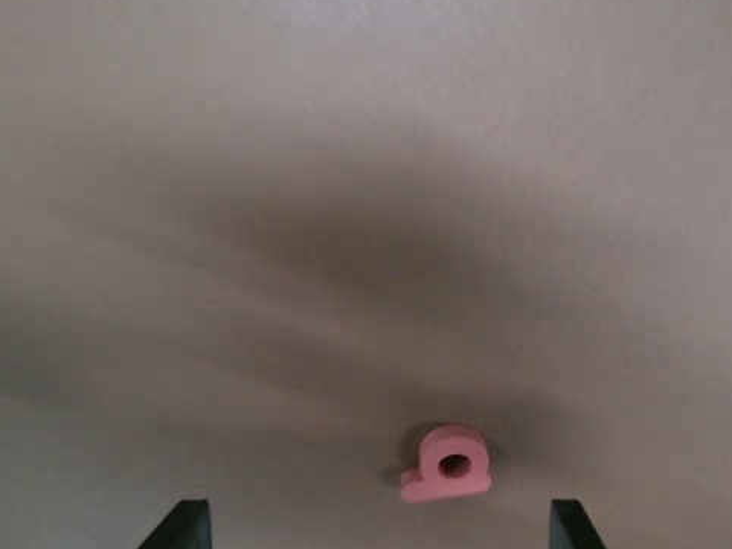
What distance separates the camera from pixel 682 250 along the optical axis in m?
0.187

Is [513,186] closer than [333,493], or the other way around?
[513,186]

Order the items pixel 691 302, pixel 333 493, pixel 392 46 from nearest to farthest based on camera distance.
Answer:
pixel 392 46, pixel 691 302, pixel 333 493

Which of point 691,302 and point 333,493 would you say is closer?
point 691,302

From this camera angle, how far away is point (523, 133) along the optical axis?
6.97 inches

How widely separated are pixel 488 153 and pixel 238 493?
14.9cm

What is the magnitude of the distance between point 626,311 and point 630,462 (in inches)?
2.42

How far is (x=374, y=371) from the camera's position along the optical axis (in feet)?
0.662

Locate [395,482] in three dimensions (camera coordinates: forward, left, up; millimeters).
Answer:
(215, -11, -77)

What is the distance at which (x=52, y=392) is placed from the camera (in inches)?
8.12

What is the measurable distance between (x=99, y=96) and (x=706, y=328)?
0.207 meters

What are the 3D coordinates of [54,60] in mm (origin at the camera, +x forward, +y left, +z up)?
(175, 87, 60)

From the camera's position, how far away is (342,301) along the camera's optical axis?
19.4cm

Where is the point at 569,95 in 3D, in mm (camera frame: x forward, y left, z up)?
(173, -61, 54)

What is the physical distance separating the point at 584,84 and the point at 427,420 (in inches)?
4.79

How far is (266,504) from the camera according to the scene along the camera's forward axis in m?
0.219

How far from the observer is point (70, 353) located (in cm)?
20.2

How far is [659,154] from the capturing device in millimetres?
178

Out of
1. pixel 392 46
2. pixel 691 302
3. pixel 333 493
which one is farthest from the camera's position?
pixel 333 493

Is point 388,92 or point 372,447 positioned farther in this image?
point 372,447

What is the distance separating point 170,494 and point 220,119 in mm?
134

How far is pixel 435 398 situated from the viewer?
20.5cm

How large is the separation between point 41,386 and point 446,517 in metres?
0.149
